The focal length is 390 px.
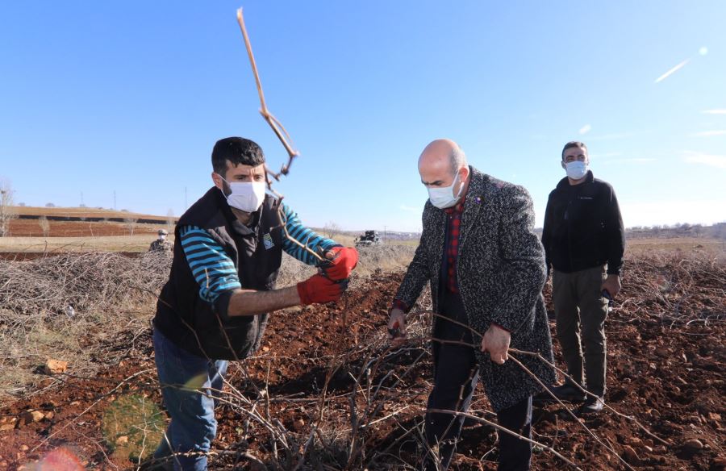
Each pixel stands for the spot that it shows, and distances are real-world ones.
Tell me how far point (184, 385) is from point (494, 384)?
54.3 inches

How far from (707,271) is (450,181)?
10755 mm

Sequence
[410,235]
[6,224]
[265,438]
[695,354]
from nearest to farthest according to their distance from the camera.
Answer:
[265,438]
[695,354]
[6,224]
[410,235]

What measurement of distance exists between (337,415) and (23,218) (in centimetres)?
5973

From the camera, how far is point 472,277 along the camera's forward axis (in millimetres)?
1832

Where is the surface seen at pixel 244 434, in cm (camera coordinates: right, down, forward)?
(-50, 84, 164)

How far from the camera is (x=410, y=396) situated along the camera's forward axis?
267 centimetres

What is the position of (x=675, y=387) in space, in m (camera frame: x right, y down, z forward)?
(2.64, 1.29, 3.30)

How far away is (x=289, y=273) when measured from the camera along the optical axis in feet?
31.5

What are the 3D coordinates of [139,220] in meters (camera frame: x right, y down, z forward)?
(-33.23, -2.22, 58.12)

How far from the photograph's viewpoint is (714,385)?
3.33m

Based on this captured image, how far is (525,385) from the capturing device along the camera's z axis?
1.84 meters

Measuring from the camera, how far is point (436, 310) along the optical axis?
2.03 meters

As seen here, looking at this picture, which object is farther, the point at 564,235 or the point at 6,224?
the point at 6,224

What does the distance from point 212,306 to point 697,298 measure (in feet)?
26.6

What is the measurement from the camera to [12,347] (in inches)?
168

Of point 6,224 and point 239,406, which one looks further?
point 6,224

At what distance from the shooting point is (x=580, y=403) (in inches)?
120

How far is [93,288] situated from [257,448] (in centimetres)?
536

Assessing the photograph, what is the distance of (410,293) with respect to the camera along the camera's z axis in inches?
84.0

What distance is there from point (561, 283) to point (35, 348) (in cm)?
562

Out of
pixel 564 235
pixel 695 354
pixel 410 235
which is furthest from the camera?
pixel 410 235
